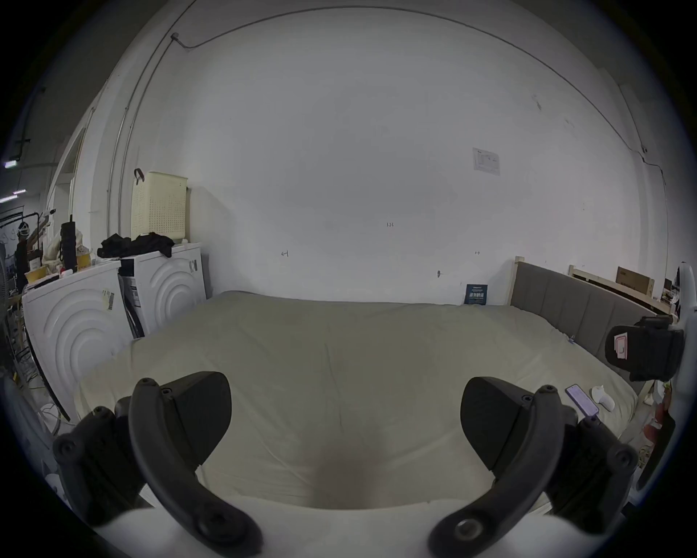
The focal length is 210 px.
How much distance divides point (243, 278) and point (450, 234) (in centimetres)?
139.9

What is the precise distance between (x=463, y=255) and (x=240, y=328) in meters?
1.325

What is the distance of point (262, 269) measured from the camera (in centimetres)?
128.3

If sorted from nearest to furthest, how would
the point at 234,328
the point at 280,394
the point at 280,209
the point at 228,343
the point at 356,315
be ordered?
the point at 280,394 < the point at 228,343 < the point at 234,328 < the point at 356,315 < the point at 280,209

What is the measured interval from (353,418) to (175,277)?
1.179m

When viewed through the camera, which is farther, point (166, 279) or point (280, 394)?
point (166, 279)

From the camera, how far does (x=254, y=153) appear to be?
1106mm

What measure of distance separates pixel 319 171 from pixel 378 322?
93.0 cm

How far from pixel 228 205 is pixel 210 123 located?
2.472ft

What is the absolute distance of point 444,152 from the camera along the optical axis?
3.448ft

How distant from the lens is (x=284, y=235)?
4.025 ft

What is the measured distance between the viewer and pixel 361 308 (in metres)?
1.101

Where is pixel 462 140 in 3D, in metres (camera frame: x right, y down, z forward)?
(0.743, -0.913, 1.016)

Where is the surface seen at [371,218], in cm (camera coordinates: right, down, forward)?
(13.5, -36.3, 117.8)

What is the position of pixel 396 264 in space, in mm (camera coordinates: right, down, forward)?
(288, -93, 1232)

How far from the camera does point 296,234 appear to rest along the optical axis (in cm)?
122.0

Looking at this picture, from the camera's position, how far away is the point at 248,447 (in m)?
0.300

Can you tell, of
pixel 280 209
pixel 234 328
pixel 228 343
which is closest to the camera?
pixel 228 343

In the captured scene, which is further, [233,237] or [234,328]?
[233,237]

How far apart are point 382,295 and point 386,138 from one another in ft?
3.245

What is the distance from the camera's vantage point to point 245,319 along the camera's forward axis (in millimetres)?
882

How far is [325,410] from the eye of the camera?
0.432 metres

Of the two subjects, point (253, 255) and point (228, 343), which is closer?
point (228, 343)
